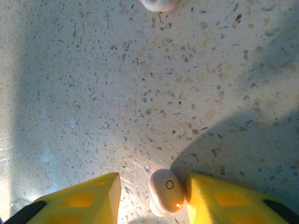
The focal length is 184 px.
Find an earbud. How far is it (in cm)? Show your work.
Position in the image: (166, 191)
Endpoints: (150, 193), (184, 191)
Size in pixels = √((184 - 150)² + (193 - 191)²) = 34 px
Actual size ≈ 1.7 cm
Distance = focal length × actual size / size in pixels = 184 × 1.7 / 34 = 9.2 cm
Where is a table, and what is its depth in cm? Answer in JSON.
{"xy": [140, 93], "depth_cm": 10.4}
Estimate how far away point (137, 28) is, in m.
0.10
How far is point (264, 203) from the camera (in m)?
0.06
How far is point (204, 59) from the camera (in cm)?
8.0
